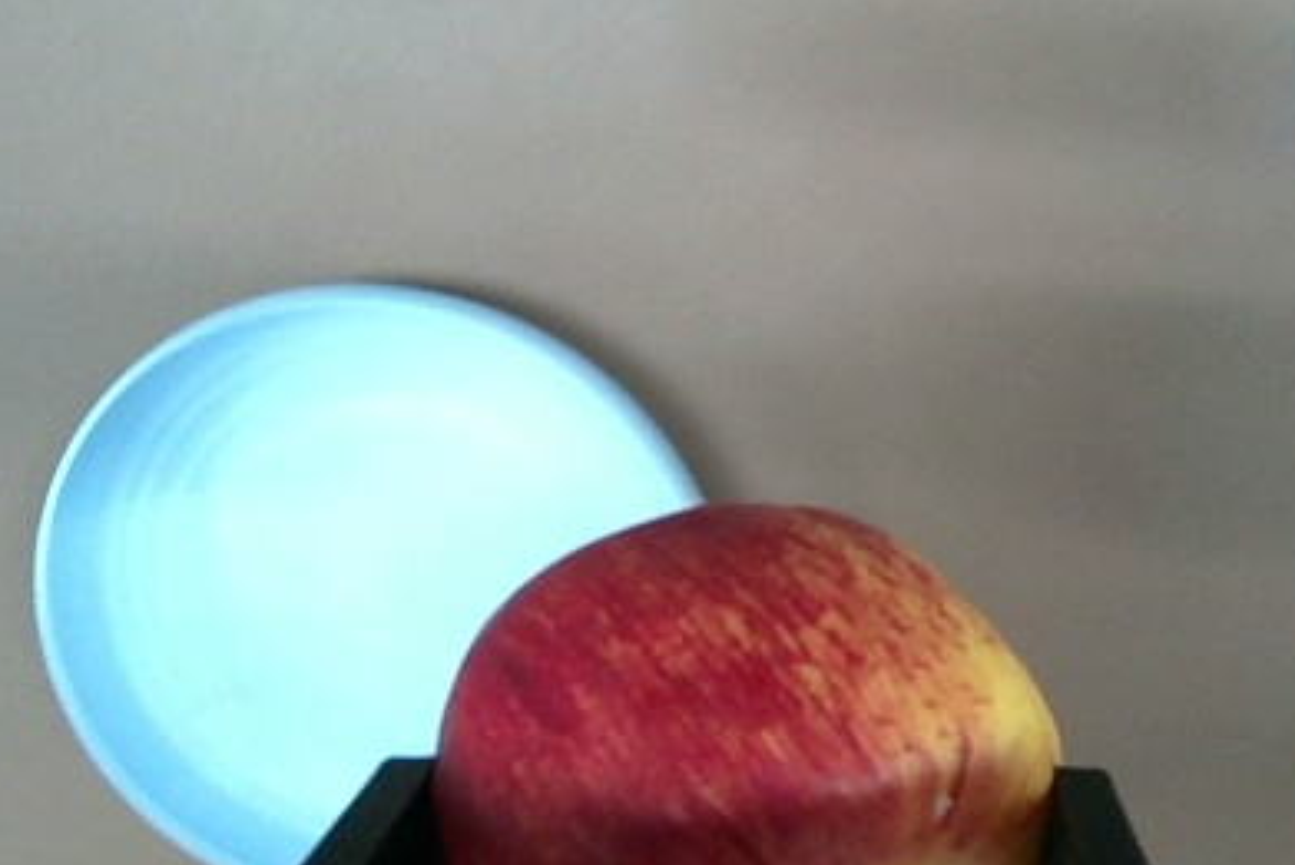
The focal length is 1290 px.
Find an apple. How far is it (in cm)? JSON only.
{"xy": [740, 823], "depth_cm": 12.7}
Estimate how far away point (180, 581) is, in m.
0.384
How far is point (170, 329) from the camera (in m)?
0.376
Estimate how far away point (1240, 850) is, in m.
0.423
